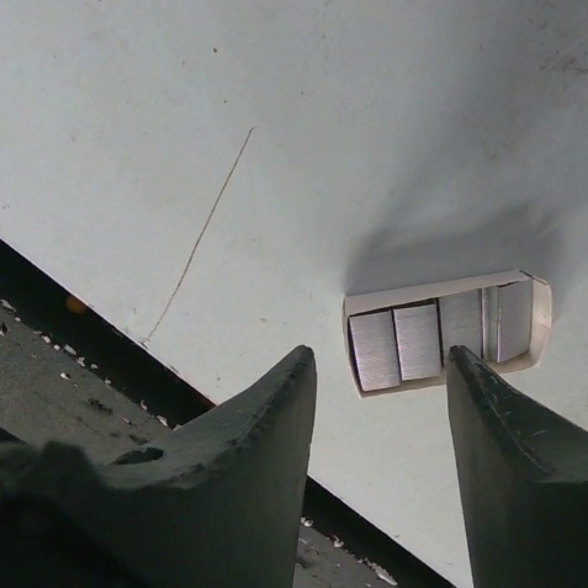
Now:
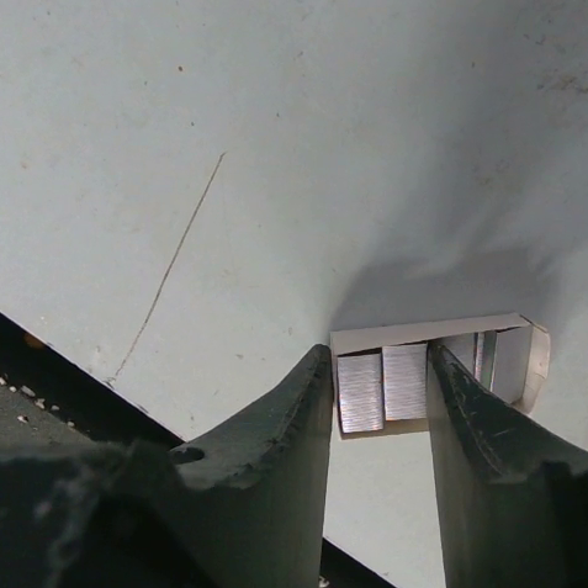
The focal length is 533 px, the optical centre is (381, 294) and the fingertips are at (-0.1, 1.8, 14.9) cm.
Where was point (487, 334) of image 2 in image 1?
[490, 290]
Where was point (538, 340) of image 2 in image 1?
[539, 293]
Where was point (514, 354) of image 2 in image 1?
[518, 308]
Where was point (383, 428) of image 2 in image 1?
[399, 385]
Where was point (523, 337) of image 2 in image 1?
[524, 290]
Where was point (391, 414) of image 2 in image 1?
[406, 375]
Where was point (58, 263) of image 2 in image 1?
[101, 230]
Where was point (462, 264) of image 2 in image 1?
[469, 229]
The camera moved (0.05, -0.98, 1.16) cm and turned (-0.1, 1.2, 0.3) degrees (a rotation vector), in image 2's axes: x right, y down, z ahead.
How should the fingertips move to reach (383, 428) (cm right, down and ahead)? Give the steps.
Same point in image 1: (399, 385)
Lens distortion: small
With the camera's turn undone = (399, 385) rotated by (0.1, -1.2, -0.3) degrees = (388, 384)
Disparity in y = 384 - 428 = -44 px
Pixels from centre = 384 - 294 = 90 px
Depth = (focal length * move down - pixels from centre * move ahead) / disparity = (533 * (-0.98) - 90 * 1.16) / (-44) = (-522.34 - 104.4) / (-44) = -626.74 / (-44) = 14.2 cm
Right of the camera = (x - centre x) * depth / focal length = (383 - 381) * 14.2 / 533 = 0.1 cm
Down from the camera = (y - centre y) * depth / focal length = (428 - 294) * 14.2 / 533 = 3.6 cm
Offset = (right, down, depth) - fingertips = (0.1, 3.6, 14.2) - (-0.1, 1.8, 14.9) = (0.2, 1.8, -0.7) cm
Would the fingertips close on that exact spot? yes
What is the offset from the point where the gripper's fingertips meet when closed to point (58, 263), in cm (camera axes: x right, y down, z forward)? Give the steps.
Same point in image 1: (101, 230)
Lens distortion: small
With the camera's turn undone = (101, 230) rotated by (0.1, -1.2, -0.3) degrees = (86, 230)
Disparity in y = 230 - 263 = -33 px
Pixels from centre = 230 - 294 = -64 px
Depth = (focal length * move down - pixels from centre * move ahead) / disparity = (533 * (-0.98) - (-64) * 1.16) / (-33) = (-522.34 - (-74.24)) / (-33) = -448.1 / (-33) = 13.6 cm
Right of the camera = (x - centre x) * depth / focal length = (58 - 381) * 13.6 / 533 = -8.2 cm
Down from the camera = (y - centre y) * depth / focal length = (263 - 294) * 13.6 / 533 = -0.8 cm
Offset = (right, down, depth) - fingertips = (-8.2, -0.8, 13.6) - (-0.1, 1.8, 14.9) = (-8.1, -2.6, -1.3) cm
Would the fingertips close on that exact spot? no
